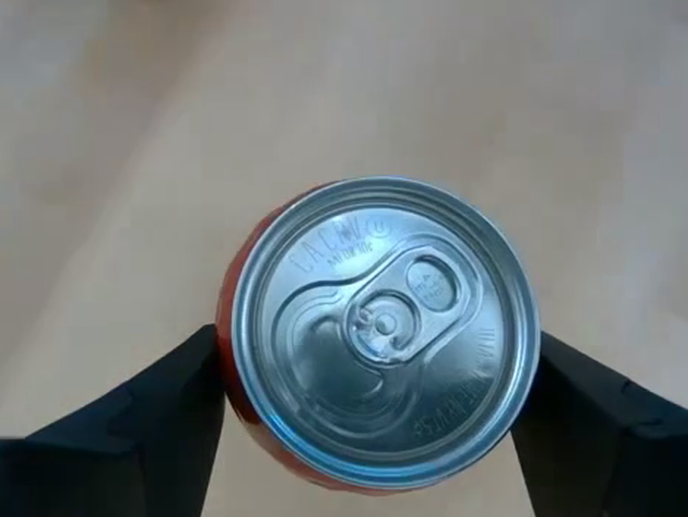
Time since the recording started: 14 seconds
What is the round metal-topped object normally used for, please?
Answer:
Holding a drink
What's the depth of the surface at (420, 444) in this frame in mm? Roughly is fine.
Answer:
~79 mm
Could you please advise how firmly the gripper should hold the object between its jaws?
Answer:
Gently, to avoid denting it
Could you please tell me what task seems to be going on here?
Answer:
A gripper seems to be grasping a drink can.
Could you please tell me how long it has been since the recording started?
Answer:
It has been 14 seconds since the recording started.
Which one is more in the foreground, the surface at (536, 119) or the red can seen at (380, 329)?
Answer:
The red can seen at (380, 329)
